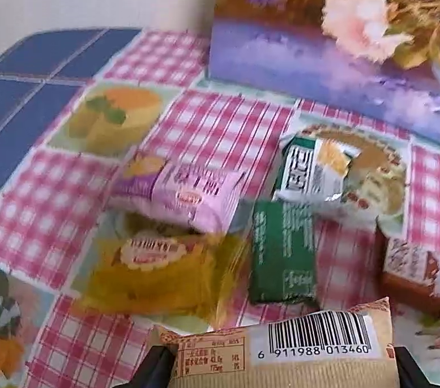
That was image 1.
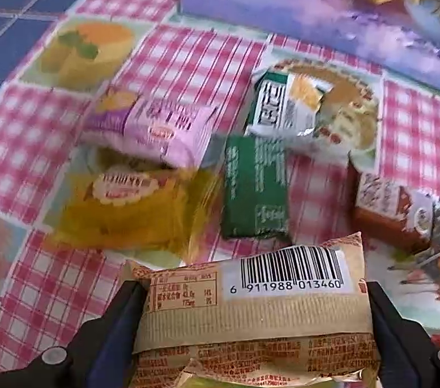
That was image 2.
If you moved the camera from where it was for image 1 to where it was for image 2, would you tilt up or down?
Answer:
down
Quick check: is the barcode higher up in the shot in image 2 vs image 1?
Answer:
yes
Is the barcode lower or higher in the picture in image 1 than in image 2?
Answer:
lower
